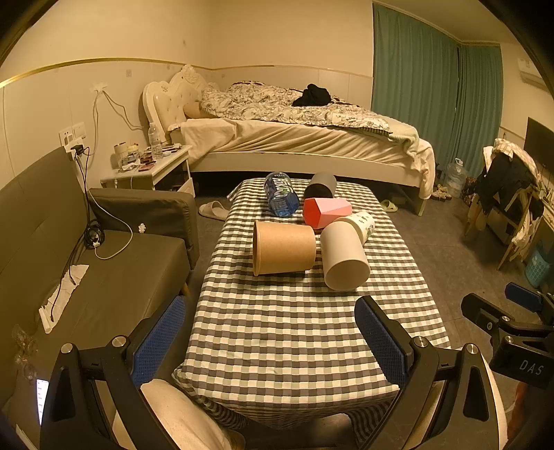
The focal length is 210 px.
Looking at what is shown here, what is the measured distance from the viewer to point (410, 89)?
6.221ft

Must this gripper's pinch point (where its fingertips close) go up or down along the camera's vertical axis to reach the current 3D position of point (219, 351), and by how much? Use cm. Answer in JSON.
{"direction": "down", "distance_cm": 10.9}

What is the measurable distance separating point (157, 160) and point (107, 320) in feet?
2.752

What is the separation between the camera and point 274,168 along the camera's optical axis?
4.410ft

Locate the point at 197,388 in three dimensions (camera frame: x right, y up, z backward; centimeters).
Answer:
(-8.5, -18.0, -19.6)

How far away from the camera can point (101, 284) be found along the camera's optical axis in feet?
1.741

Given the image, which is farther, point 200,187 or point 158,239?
point 200,187

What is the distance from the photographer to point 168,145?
45.55 inches

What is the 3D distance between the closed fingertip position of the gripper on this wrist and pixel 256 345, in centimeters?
15.5

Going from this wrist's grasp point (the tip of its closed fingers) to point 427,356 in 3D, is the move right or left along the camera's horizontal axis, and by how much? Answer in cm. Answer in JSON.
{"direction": "right", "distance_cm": 5.8}

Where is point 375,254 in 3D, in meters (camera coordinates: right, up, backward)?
(0.205, -0.034, -0.376)

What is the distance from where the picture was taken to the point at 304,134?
1.215 metres

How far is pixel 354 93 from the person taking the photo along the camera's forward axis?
2113 millimetres

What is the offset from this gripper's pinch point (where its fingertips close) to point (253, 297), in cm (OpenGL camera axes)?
(-2.2, -5.4, -17.6)

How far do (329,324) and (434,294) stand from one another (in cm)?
100.2

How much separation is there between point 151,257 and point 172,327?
2.168 ft

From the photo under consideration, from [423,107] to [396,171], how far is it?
80.88 inches

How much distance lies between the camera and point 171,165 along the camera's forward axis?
1047 mm

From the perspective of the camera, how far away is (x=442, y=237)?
1.232m

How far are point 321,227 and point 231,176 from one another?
5.004 feet

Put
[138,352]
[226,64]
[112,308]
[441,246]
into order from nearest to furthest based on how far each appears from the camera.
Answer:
1. [138,352]
2. [112,308]
3. [441,246]
4. [226,64]

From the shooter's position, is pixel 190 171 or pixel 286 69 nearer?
pixel 190 171

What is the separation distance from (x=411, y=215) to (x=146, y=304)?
70.91 inches

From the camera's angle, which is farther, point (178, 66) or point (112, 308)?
point (178, 66)

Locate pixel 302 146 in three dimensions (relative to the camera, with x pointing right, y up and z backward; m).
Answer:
(0.214, 0.578, -1.259)

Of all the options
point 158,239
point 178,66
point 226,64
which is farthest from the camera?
point 226,64

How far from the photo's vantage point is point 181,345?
702 millimetres
